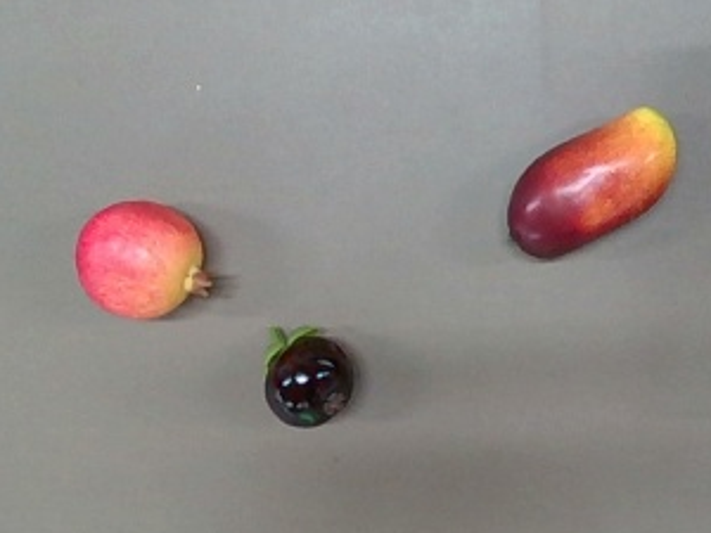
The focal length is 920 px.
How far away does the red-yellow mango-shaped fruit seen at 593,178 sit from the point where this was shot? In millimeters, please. 549 millimeters.
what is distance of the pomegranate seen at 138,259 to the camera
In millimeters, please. 588 millimeters.
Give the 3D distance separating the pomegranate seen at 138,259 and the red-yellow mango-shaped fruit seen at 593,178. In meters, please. 0.285 meters.
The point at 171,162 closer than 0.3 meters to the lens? No.
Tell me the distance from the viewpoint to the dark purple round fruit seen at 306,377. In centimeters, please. 59.6 centimeters.
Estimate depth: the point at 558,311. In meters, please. 0.621 meters.
